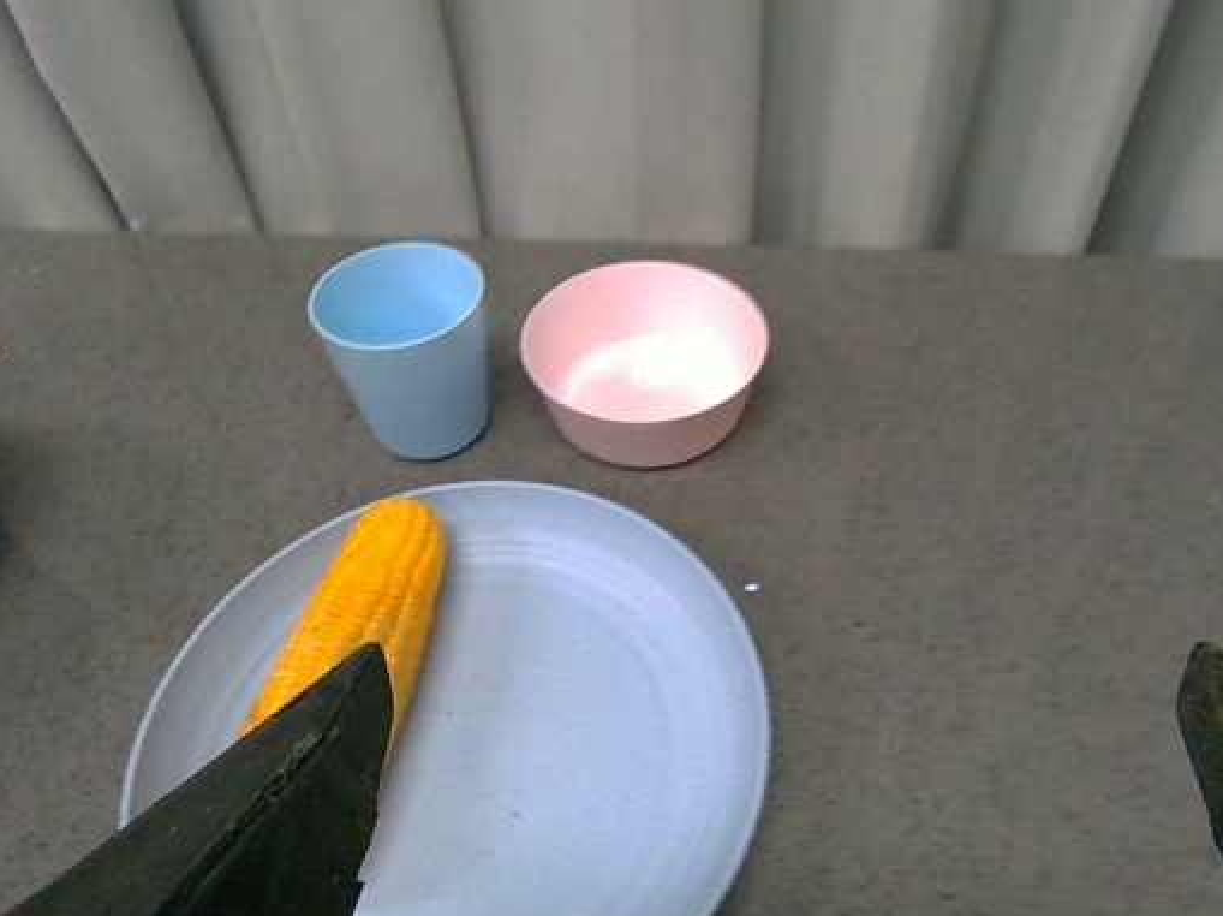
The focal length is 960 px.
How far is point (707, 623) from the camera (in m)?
0.379
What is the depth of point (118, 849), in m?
0.069
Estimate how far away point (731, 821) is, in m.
0.324
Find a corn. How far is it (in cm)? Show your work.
Position in the image: (376, 597)
Edge pixels: (308, 604), (419, 660)
Size in pixels = sqrt((419 - 308)^2 + (660 - 604)^2) = 124 px
Actual size ≈ 4.6 cm
Depth = focal length * actual size / size in pixels = 960 * 4.6 / 124 = 35.6 cm
